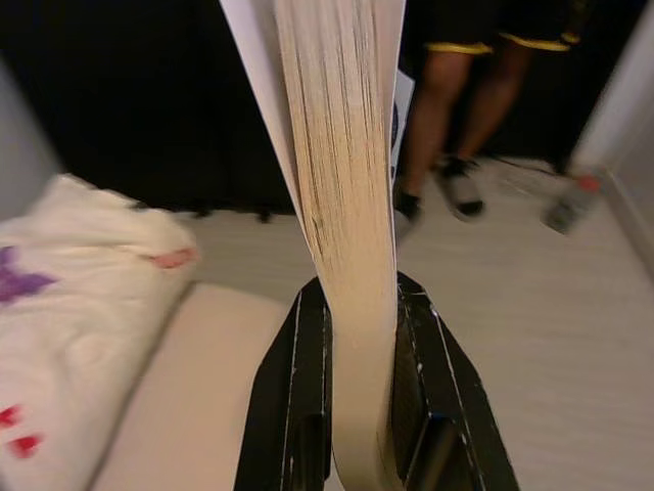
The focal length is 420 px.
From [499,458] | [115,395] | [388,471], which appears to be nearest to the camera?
[499,458]

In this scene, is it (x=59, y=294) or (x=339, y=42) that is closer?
(x=339, y=42)

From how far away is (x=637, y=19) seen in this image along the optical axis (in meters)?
1.134

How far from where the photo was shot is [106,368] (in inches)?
20.71

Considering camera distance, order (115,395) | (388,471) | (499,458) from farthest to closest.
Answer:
(115,395), (388,471), (499,458)

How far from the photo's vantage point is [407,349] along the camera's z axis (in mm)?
75

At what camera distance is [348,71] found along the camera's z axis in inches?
2.94

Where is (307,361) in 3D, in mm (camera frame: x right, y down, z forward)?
(-4, 20, 71)

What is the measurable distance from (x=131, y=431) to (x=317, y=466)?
560mm

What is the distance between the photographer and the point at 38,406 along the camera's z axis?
0.463 m

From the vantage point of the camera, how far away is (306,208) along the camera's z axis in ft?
0.254

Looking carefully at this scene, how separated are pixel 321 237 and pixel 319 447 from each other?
1.39 inches

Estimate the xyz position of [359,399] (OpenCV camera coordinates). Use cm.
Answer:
(0.6, 3.0, 8.0)

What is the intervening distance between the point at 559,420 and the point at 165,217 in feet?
3.042

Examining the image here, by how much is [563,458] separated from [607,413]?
16.4 cm

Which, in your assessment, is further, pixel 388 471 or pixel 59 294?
pixel 59 294

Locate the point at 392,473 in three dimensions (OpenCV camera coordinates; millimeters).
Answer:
(13, 45, 83)

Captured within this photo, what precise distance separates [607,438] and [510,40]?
37.60 inches

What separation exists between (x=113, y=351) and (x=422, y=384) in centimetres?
56.7

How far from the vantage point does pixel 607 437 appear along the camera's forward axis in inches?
35.66

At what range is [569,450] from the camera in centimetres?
88.8

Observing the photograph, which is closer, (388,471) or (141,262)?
(388,471)

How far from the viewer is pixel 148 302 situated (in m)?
0.596
